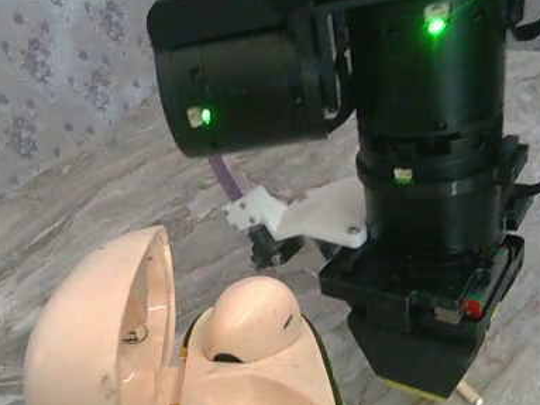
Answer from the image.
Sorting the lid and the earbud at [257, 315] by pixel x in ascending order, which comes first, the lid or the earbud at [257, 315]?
the lid
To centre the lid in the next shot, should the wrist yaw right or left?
left
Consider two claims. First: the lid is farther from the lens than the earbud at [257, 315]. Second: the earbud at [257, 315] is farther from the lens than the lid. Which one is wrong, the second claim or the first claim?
the first claim
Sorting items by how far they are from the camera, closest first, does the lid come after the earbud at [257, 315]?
no
